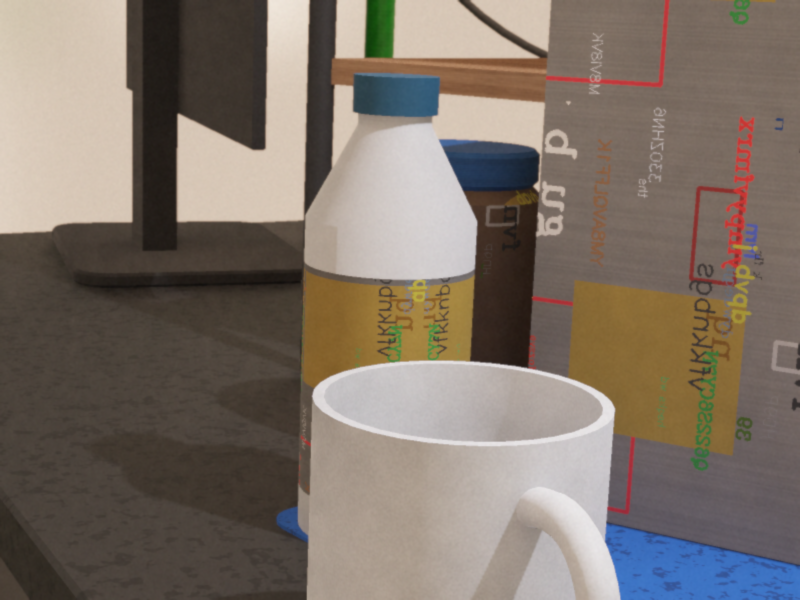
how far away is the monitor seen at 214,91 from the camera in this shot 85.3 centimetres
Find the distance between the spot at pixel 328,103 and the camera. 68.4 centimetres
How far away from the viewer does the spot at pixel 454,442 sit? 32.8 centimetres
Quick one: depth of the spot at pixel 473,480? 32.8 centimetres
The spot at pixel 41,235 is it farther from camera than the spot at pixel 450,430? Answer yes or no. yes
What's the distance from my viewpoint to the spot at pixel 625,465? 50.6 centimetres
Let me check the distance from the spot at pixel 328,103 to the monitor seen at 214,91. 18.9 centimetres
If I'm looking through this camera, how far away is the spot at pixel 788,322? 46.8 centimetres
